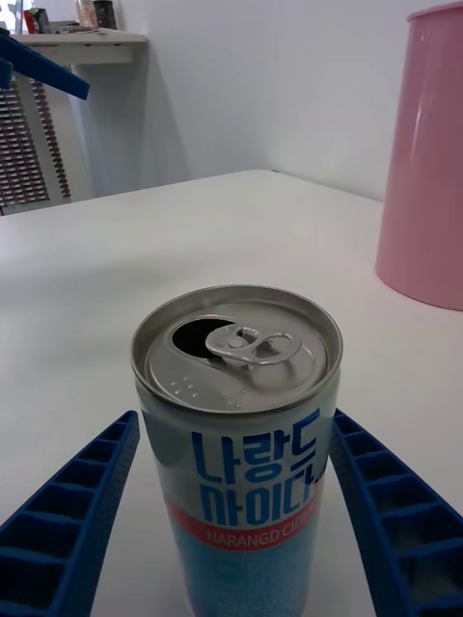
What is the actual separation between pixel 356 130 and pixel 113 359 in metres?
0.57

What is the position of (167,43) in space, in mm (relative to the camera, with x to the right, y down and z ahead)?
(-174, -773, 1081)

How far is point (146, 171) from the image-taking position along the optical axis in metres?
1.52

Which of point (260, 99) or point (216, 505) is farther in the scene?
point (260, 99)

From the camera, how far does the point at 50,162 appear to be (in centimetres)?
183.0

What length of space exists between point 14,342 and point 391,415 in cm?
30.0

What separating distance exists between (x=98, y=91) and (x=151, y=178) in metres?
0.59

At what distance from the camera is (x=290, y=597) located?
0.411 ft

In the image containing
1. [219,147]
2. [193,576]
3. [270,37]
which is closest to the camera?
[193,576]

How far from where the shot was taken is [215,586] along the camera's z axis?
4.50 inches

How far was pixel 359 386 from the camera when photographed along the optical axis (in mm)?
260

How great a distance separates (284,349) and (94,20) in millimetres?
1696

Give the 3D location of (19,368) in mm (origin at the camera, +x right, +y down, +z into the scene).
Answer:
(-162, 45, 293)

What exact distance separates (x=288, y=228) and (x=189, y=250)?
0.15m

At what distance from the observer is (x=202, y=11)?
2.939 feet

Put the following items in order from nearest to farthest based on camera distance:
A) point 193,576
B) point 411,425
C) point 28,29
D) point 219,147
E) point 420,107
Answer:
1. point 193,576
2. point 411,425
3. point 420,107
4. point 219,147
5. point 28,29

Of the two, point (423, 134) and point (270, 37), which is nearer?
point (423, 134)

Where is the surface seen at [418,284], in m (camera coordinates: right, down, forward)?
(0.173, -0.024, 0.343)

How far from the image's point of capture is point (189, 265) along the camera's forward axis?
438 mm

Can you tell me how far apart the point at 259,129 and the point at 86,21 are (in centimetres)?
102.0

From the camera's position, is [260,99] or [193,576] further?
[260,99]

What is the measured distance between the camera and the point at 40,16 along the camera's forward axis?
53.57 inches

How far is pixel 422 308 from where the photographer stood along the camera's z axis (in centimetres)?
33.9
